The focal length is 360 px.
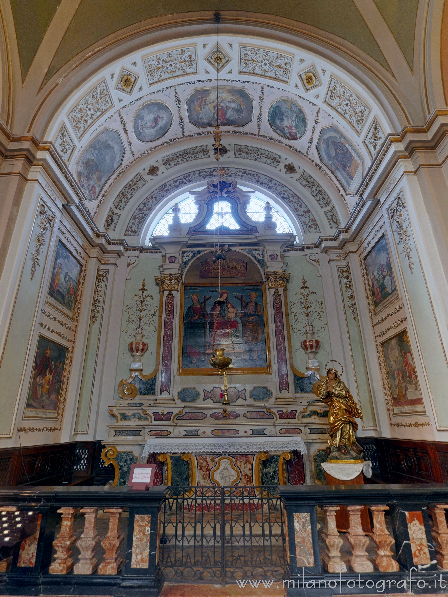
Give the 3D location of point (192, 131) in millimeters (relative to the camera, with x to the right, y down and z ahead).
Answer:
(-877, -4690, 10117)

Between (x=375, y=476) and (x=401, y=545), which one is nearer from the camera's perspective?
(x=401, y=545)

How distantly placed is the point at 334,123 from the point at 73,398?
864 cm

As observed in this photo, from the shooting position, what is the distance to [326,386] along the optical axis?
620 cm

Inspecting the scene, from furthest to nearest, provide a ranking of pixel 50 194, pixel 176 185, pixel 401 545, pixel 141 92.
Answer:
1. pixel 176 185
2. pixel 141 92
3. pixel 50 194
4. pixel 401 545

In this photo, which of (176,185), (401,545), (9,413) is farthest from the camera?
(176,185)

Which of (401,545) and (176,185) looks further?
(176,185)

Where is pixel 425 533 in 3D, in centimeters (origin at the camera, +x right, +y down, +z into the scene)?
(198, 230, 354)

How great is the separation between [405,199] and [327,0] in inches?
169

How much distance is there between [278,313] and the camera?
30.2 feet

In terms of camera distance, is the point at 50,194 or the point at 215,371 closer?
the point at 50,194

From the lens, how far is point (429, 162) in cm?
616

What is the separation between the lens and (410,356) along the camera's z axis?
6.50 meters

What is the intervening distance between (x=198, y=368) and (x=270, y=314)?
2.28 m

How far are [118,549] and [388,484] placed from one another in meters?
2.86

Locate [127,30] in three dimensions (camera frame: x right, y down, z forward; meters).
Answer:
(-1.98, -5.48, 7.38)

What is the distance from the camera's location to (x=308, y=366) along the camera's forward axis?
8.68 metres

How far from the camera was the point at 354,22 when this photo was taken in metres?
7.09

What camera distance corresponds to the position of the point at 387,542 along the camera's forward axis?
3516mm

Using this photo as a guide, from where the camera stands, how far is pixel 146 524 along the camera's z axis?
11.7 ft

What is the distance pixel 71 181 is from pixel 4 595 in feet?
22.1

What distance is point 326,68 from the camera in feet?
25.3

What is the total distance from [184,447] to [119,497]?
10.9ft
